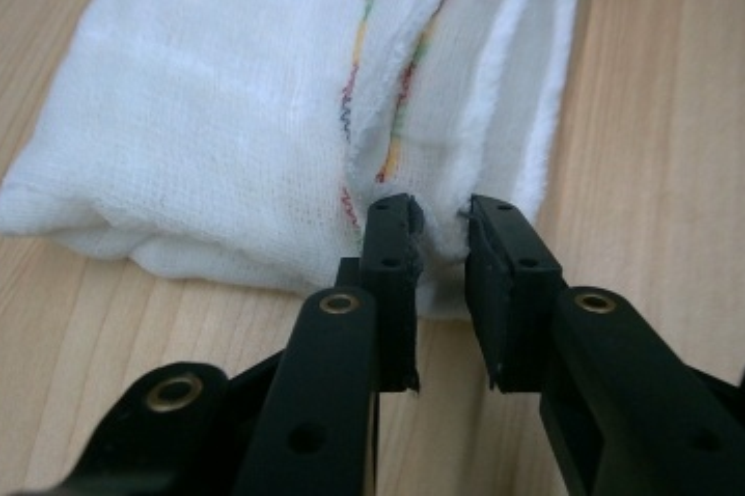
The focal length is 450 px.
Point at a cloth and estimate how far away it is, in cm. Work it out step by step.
Position in the image: (245, 115)
Edges: (51, 91), (544, 162)
Size in pixels = sqrt((544 - 51)**2 + (162 - 91)**2) = 498 px
Physical size ~ 12.9 cm
Depth = focal length * physical size / size in pixels = 450 * 12.9 / 498 = 11.7 cm
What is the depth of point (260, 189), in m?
0.10
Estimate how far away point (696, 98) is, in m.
0.13
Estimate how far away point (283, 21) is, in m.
0.12
